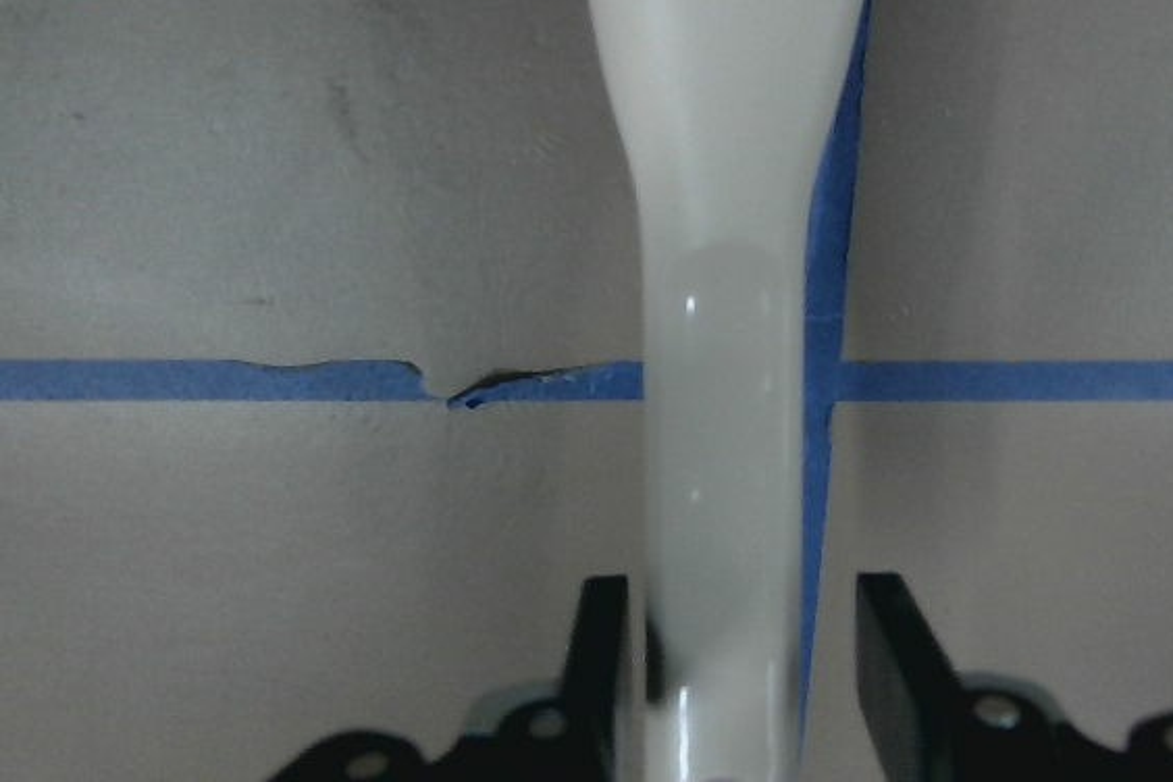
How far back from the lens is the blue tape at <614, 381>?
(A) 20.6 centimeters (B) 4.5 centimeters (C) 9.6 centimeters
(A)
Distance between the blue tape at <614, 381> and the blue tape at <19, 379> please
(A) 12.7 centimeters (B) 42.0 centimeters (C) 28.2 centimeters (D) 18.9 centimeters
(A)
